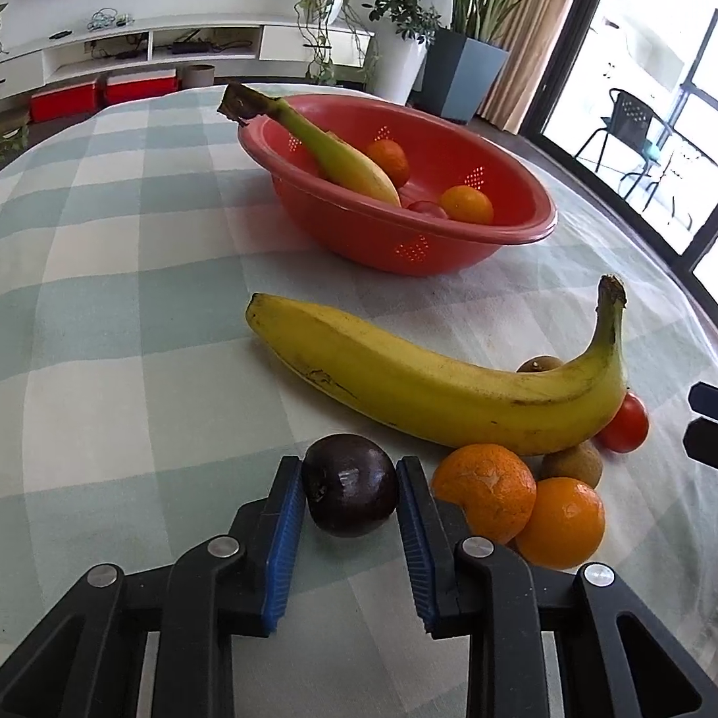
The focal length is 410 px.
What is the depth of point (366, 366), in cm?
15.2
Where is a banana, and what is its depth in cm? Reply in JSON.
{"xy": [345, 166], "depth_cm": 16.6}
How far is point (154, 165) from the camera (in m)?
0.25
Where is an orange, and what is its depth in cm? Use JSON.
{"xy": [487, 480], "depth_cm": 12.8}
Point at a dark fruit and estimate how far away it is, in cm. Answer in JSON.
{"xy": [348, 478], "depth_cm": 10.8}
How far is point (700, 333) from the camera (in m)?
0.30
